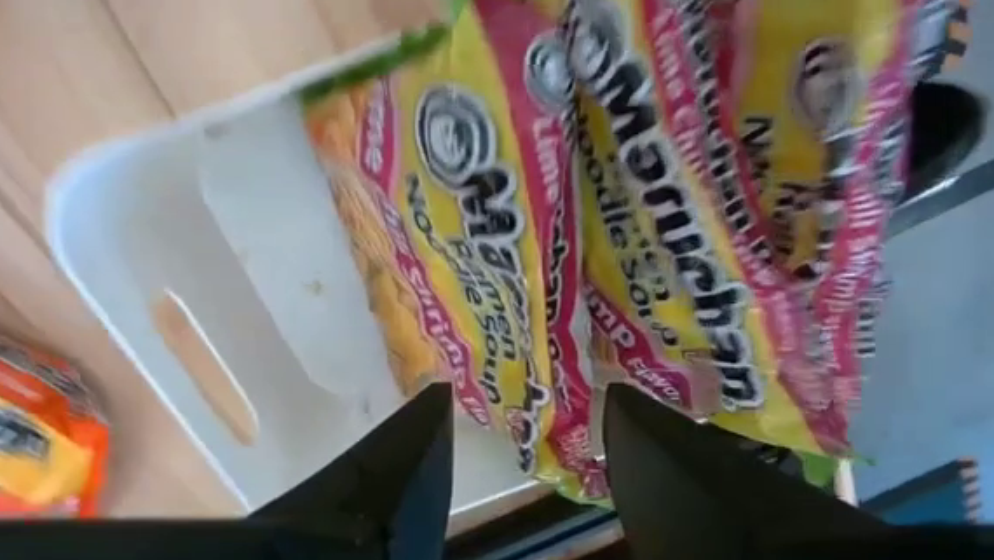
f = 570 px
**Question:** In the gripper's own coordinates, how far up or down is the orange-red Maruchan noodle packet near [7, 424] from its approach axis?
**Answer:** 0.054 m down

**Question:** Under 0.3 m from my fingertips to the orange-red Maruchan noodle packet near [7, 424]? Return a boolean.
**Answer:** true

